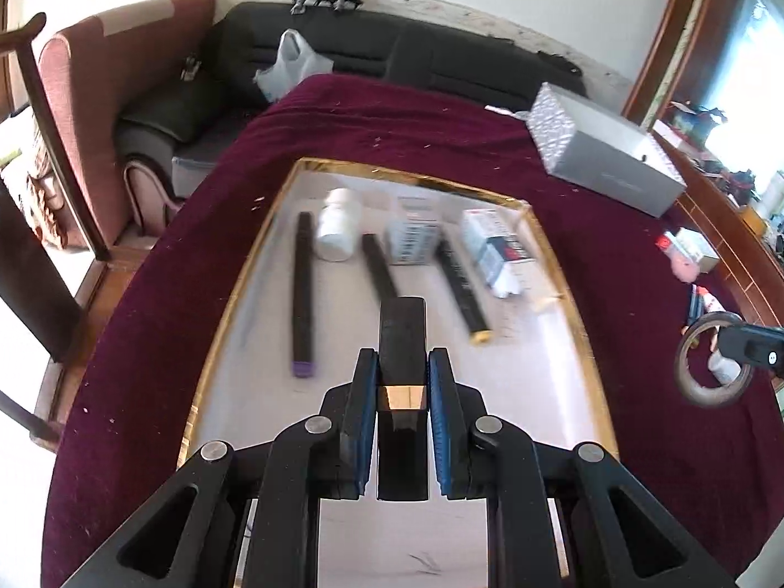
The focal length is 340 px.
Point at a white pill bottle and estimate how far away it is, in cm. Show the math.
Location: (337, 227)
Opposite edges: (317, 221), (360, 228)
Span in the image = sqrt((360 - 317)^2 + (228 - 221)^2) = 44 px
Actual span: about 3.3 cm
Depth = focal length * actual span / span in the image = 340 * 3.3 / 44 = 25.5 cm
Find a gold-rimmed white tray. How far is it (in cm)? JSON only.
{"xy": [219, 345], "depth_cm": 14.9}
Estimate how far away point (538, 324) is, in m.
0.26
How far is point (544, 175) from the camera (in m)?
0.48
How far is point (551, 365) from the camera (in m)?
0.23
